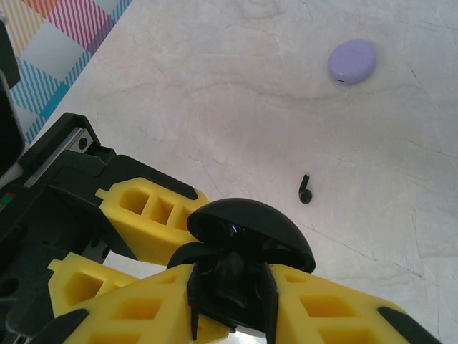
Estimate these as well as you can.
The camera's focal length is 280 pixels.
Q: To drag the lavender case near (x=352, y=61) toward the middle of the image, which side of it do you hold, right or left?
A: Left.
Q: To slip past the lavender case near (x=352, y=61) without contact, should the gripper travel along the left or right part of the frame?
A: Left.
